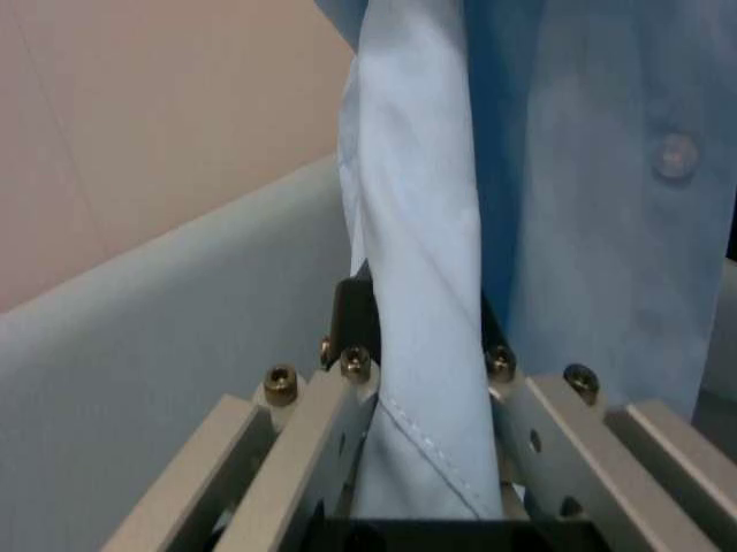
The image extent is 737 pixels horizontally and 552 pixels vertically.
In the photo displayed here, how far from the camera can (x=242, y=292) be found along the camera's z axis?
0.610 meters

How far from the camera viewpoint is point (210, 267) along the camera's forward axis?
0.581 m

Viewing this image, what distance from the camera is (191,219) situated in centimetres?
63.0

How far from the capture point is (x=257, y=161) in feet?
2.279

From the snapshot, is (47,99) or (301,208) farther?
(301,208)

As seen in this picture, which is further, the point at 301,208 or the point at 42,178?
the point at 301,208

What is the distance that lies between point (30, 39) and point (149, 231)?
8.77 inches

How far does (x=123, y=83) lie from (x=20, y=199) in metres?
0.178

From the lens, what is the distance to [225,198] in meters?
0.663

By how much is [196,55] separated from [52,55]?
18.7 cm

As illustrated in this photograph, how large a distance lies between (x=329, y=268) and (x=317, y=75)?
0.301 meters

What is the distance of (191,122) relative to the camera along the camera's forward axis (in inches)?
24.08

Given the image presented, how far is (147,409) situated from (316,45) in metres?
0.581

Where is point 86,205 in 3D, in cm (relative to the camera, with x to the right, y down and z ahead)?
(-39.9, -7.9, 53.0)

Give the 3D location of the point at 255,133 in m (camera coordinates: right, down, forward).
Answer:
(-0.203, -0.199, 0.686)

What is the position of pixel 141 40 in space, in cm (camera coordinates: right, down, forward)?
(-33.4, -26.5, 55.1)

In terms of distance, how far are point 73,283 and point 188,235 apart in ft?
0.506

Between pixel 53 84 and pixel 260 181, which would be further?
pixel 260 181

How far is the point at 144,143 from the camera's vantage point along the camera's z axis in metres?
0.570

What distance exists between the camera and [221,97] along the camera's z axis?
0.639 m

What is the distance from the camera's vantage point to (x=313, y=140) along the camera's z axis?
76.6 centimetres
